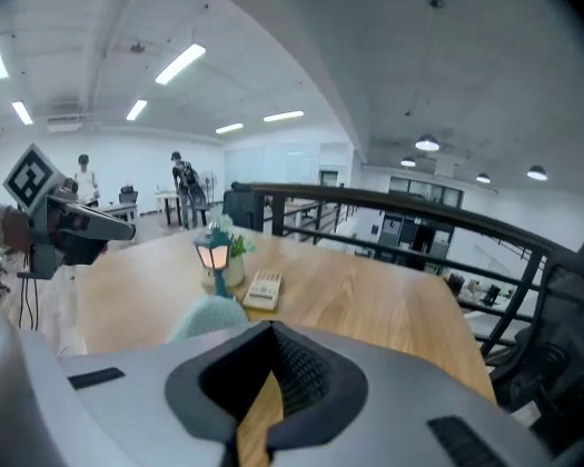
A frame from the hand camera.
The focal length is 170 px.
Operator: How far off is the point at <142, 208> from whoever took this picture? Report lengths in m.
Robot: 3.712 m
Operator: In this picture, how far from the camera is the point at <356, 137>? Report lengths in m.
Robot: 3.133 m
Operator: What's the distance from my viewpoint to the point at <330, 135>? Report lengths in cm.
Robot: 404.2 cm
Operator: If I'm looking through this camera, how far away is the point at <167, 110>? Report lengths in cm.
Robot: 317.5 cm
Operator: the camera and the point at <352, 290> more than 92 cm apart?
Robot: no
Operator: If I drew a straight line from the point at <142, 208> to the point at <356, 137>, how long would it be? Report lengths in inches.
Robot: 225.9 in
